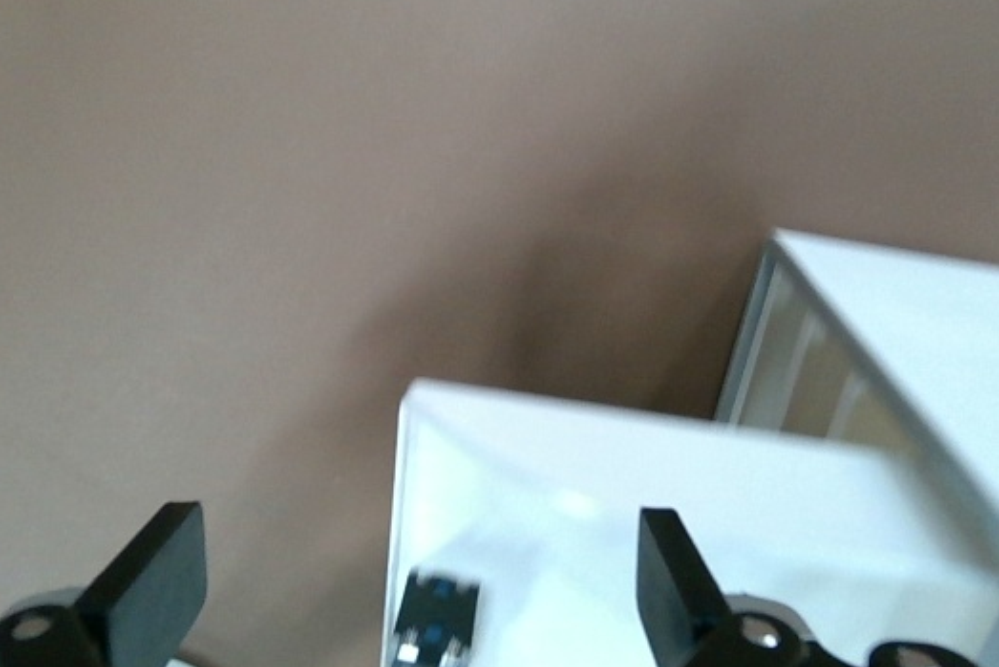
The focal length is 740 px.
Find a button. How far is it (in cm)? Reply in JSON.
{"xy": [434, 656], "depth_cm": 27.8}
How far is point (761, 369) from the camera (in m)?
0.420
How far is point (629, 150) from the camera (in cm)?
43.6
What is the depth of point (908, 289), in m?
0.376
